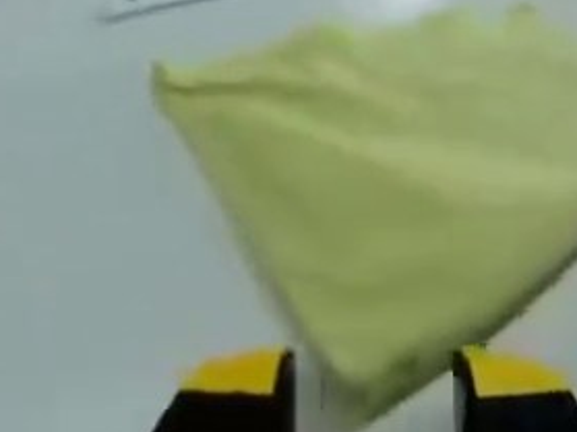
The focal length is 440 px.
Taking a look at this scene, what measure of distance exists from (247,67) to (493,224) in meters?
0.165

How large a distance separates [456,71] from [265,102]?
0.402ft

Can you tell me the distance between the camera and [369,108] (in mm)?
219

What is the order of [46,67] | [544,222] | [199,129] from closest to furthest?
1. [544,222]
2. [199,129]
3. [46,67]

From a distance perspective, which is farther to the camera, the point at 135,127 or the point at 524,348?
the point at 135,127

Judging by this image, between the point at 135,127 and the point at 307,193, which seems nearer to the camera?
the point at 307,193

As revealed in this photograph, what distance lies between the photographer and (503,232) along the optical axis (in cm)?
16.1

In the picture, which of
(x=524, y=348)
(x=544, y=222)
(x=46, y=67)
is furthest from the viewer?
(x=46, y=67)

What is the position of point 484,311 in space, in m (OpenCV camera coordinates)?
(0.067, 0.035, 0.141)

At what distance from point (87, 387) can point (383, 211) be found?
0.128 metres

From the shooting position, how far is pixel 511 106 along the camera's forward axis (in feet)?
0.737

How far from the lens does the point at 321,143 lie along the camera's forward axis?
0.196 m

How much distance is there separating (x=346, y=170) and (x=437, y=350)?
0.085 meters

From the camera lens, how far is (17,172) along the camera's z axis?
0.642ft

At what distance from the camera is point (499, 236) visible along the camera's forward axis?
0.160 m

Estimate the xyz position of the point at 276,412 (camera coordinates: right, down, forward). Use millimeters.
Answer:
(-4, 41, 87)

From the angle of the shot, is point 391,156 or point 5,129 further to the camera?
point 5,129

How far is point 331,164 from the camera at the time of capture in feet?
0.615

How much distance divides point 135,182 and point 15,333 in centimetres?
8.6

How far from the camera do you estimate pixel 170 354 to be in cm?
13.8

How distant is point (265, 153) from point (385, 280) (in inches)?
3.21

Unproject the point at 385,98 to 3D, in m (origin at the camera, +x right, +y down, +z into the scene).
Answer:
(0.051, -0.063, 0.226)

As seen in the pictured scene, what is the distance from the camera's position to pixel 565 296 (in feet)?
0.475
